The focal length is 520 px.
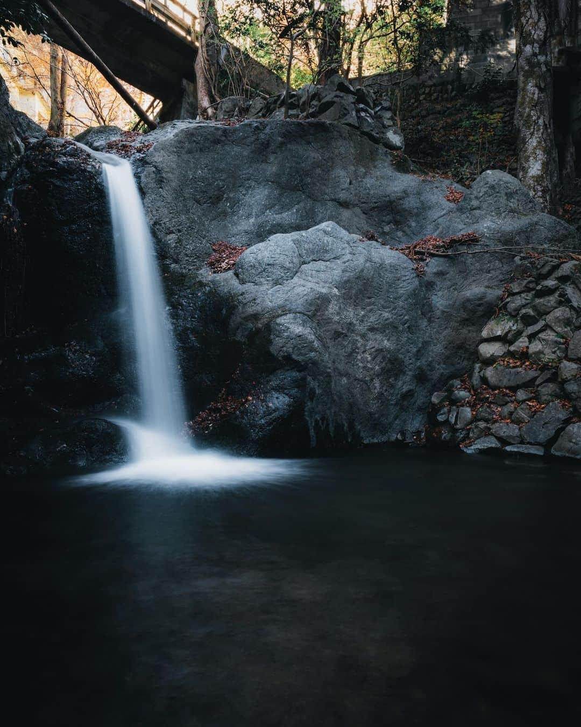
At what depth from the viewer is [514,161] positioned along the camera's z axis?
625 inches

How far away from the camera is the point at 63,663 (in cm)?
234

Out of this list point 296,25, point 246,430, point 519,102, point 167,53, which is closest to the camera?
point 246,430

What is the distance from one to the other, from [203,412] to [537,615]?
5705 millimetres

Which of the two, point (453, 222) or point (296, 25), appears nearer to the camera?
point (453, 222)

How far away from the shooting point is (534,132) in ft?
40.1

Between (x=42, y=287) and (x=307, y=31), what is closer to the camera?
(x=42, y=287)

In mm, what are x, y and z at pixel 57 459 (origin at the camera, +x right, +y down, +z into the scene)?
(-2896, 1193, 6465)

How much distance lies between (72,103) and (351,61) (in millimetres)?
16218

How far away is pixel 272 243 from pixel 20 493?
5.08 m

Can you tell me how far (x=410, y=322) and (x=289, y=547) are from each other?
5512mm

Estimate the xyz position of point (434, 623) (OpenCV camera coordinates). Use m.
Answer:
(0.74, 1.34, 2.67)

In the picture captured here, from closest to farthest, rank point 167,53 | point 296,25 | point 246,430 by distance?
point 246,430
point 296,25
point 167,53

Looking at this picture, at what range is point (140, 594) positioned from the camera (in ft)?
10.0

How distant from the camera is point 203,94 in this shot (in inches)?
603

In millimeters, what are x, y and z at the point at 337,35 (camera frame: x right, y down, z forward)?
(1392, -9694, 15391)

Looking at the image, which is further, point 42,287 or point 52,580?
point 42,287

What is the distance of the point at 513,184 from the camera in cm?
980

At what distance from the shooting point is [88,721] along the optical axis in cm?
198

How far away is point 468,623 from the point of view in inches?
105

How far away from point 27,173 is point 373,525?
25.2ft

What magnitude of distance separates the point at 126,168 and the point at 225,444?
18.0 feet

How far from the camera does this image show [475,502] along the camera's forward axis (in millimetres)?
5016
